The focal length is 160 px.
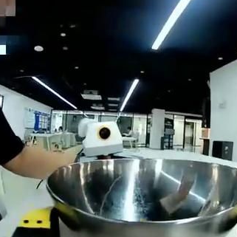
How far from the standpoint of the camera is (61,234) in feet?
0.720

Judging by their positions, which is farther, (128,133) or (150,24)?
(128,133)

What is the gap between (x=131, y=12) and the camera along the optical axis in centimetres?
211.7

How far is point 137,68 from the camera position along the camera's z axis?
4049mm

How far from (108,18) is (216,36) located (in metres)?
1.916

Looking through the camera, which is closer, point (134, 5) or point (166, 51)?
point (134, 5)

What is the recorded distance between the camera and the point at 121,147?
0.956 ft

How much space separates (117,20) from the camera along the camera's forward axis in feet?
7.677

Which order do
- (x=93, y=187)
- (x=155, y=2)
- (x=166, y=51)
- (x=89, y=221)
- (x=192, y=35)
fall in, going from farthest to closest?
(x=166, y=51), (x=192, y=35), (x=155, y=2), (x=93, y=187), (x=89, y=221)

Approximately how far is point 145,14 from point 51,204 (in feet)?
8.736

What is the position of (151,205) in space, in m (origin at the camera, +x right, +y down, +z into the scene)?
(0.041, 0.115, 0.179)

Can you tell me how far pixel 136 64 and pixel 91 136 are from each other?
12.721ft

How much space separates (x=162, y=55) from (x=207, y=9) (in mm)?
1668

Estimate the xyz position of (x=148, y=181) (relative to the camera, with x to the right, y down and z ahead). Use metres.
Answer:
(0.039, 0.085, 0.193)

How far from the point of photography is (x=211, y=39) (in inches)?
88.10

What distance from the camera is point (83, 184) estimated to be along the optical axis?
172 millimetres

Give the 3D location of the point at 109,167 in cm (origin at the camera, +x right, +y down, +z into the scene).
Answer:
(-1.3, 6.6, 20.1)

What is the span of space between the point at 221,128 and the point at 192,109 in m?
3.121

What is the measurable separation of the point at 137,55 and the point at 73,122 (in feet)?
15.316

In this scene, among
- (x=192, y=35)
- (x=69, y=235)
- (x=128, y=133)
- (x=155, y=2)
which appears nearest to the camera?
(x=69, y=235)

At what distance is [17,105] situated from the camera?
19.345 feet

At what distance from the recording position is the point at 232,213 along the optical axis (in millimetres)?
54

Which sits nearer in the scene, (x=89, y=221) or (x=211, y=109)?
(x=89, y=221)
